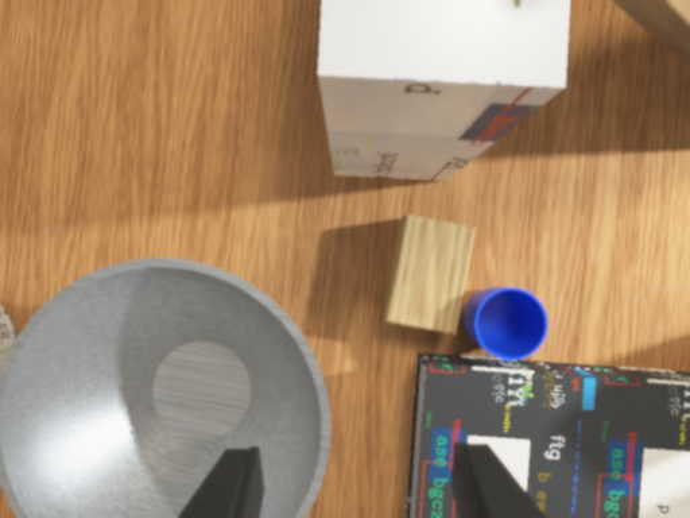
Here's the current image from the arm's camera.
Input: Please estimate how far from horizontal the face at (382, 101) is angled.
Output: 90 degrees
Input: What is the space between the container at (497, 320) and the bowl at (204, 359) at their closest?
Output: 0.072 meters
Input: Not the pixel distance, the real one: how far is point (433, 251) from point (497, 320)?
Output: 0.053 meters
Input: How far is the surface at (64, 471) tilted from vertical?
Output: 33 degrees
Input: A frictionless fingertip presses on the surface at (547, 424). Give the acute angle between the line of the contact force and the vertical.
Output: 0 degrees
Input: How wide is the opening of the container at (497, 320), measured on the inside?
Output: 0.030 meters
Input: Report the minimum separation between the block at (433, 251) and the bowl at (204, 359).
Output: 0.044 meters
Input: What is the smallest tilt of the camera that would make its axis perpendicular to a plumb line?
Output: 90 degrees
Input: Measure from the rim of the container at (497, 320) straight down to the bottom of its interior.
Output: 0.029 meters
